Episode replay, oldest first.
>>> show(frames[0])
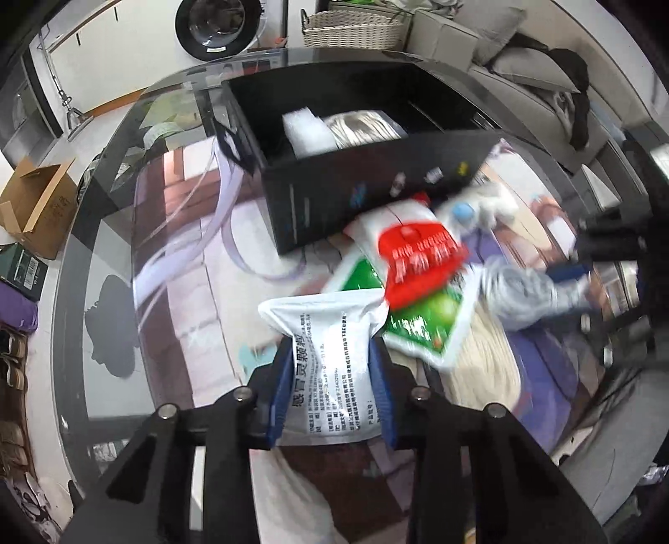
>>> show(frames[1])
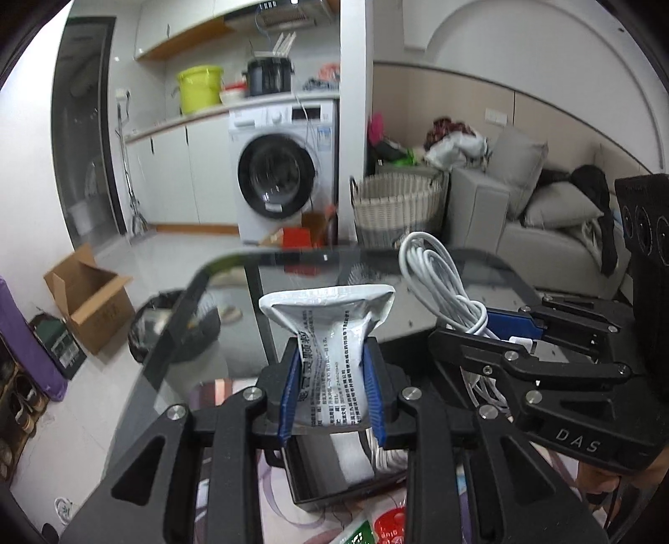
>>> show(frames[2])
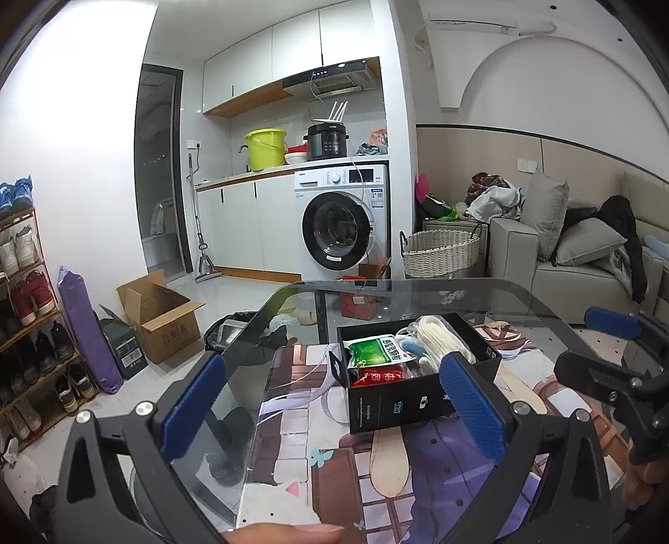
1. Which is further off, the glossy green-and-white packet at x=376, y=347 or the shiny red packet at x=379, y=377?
The glossy green-and-white packet is more distant.
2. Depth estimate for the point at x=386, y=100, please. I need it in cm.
That's 122.3 cm.
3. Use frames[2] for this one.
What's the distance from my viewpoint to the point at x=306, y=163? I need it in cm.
156.7 cm or so.
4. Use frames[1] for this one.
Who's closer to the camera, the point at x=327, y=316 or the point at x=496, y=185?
Should be the point at x=327, y=316.
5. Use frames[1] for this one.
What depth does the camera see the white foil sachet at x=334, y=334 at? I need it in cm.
It's roughly 12.2 cm from the lens.
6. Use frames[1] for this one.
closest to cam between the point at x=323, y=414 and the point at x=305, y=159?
The point at x=323, y=414, I think.
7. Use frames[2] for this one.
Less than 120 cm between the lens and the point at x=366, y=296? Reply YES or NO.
YES.
